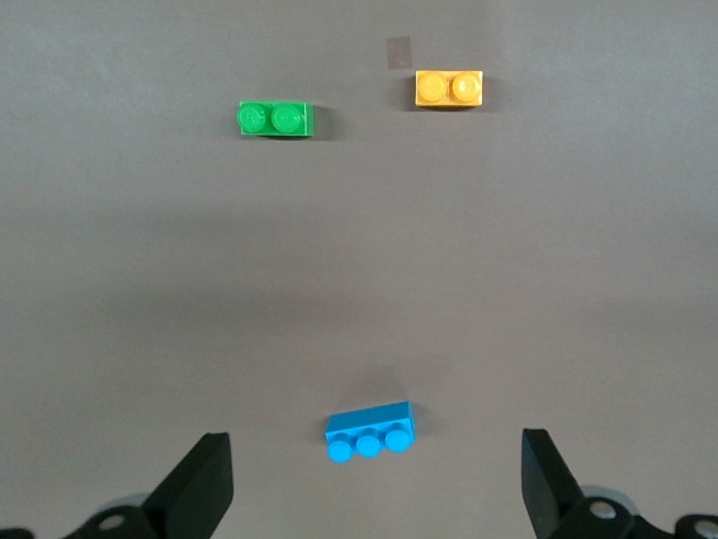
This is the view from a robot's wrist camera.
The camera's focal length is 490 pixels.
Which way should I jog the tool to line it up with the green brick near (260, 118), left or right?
Should be left.
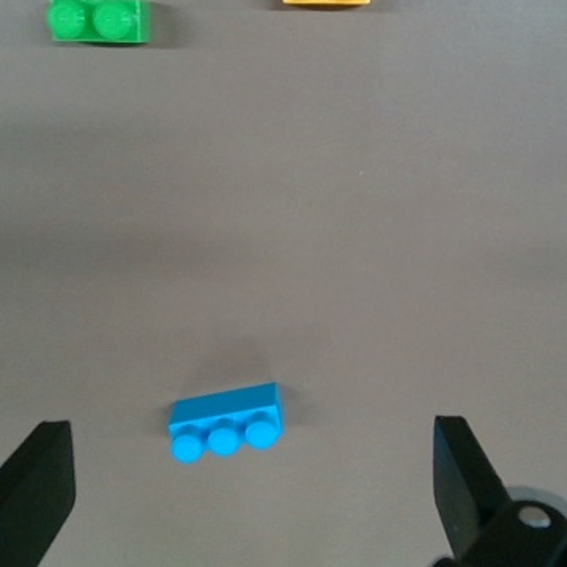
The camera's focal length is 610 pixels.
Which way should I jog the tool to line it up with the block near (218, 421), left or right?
Should be left.
